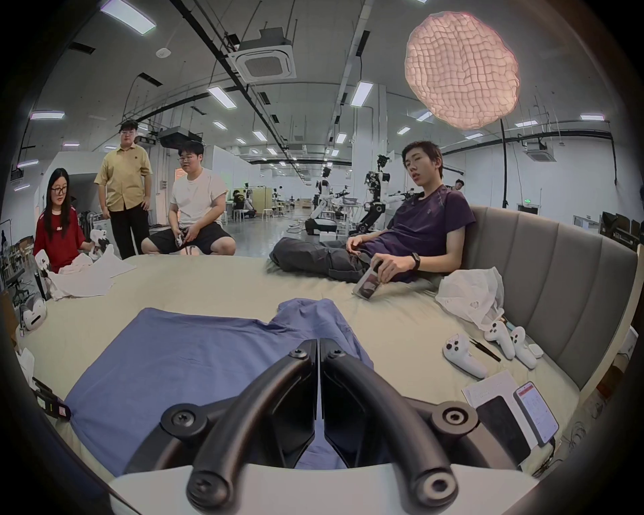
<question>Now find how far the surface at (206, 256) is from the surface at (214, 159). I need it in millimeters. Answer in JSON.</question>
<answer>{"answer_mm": 6677}</answer>
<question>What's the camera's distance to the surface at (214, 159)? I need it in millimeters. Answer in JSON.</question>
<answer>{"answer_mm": 5613}</answer>
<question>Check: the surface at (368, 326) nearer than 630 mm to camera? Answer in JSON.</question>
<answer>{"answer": true}</answer>
